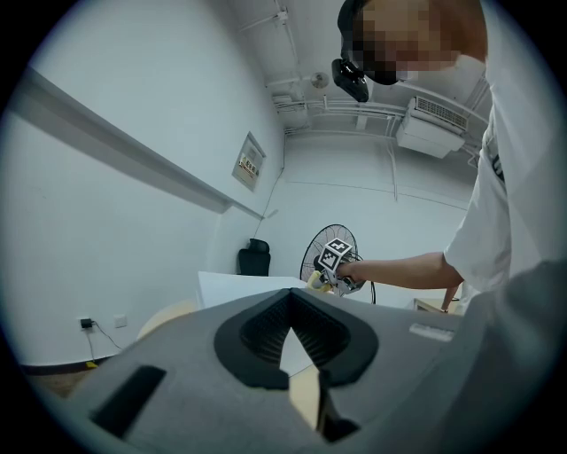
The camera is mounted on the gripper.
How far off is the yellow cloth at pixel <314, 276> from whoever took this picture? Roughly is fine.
The yellow cloth at pixel <314, 276> appears at a camera distance of 0.48 metres.
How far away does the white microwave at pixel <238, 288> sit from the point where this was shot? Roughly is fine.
In this image, the depth of the white microwave at pixel <238, 288> is roughly 0.36 metres.
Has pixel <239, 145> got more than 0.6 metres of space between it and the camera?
Yes.
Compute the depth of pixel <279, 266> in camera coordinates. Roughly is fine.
Pixel <279, 266> lies at roughly 1.80 metres from the camera.
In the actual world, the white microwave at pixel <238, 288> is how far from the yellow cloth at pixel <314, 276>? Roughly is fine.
The distance of the white microwave at pixel <238, 288> from the yellow cloth at pixel <314, 276> is about 0.27 metres.
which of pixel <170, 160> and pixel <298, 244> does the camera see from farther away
Of pixel <170, 160> and pixel <298, 244>, the more remote from the camera is pixel <298, 244>.
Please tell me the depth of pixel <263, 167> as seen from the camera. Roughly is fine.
Measured from the camera, pixel <263, 167> is 1.66 metres away.
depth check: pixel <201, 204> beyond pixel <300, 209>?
No.
